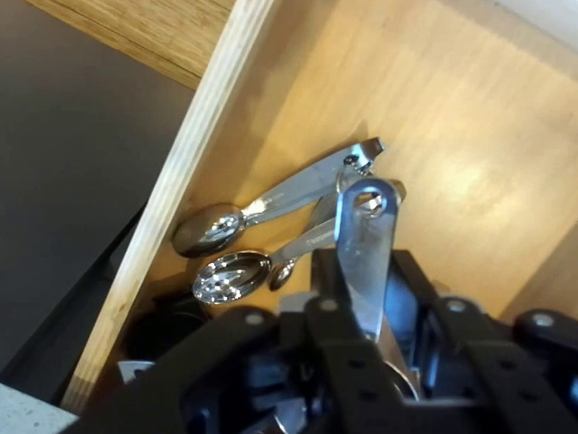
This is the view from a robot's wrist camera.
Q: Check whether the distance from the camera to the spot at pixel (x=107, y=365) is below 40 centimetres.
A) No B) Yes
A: B)
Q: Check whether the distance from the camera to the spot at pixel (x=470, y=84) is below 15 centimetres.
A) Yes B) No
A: B)
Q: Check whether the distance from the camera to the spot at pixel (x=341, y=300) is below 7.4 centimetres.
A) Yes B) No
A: B)
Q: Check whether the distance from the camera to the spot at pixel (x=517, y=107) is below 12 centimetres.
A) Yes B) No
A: B)
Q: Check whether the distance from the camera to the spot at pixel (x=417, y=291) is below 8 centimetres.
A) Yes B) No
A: B)
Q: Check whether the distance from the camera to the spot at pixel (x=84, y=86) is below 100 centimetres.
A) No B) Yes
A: B)
